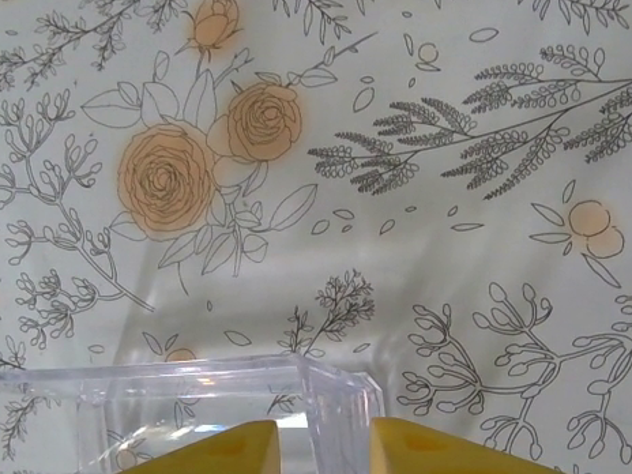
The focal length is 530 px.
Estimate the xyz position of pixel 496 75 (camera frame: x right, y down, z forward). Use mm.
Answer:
(53, -47, 156)

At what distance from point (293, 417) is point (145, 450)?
0.06 metres

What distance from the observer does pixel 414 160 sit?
0.535ft

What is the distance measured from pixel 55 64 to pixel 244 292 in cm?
11.5

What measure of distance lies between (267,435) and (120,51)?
0.16 m

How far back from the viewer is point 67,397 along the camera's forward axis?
20.0cm

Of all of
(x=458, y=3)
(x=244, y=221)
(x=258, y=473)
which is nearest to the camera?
(x=258, y=473)

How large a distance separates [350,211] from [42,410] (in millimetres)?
144

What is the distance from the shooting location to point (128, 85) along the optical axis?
0.19m

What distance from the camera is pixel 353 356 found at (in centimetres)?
16.9

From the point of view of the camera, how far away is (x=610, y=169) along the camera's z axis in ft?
0.48

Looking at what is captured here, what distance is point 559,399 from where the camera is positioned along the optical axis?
15.2 centimetres

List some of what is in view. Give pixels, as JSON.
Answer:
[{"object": "clear plastic tray", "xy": [139, 392]}]

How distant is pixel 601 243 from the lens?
14.8cm

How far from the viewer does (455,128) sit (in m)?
0.16

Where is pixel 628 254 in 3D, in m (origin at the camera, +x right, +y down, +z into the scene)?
(0.087, 0.005, 0.146)

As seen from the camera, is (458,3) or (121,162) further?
(121,162)

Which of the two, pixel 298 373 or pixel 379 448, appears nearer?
pixel 379 448
